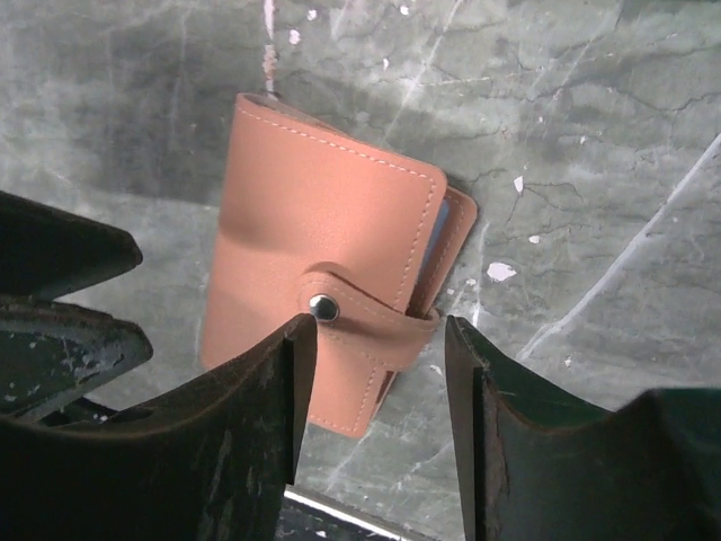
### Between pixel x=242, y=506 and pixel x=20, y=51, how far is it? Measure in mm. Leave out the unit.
203

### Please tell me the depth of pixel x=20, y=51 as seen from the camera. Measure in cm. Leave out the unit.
19.8

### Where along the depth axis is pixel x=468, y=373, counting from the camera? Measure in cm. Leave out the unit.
10.0

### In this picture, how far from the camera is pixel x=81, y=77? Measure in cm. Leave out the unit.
19.1

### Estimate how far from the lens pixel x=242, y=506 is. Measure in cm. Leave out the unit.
8.4

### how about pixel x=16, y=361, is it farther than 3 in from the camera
Yes

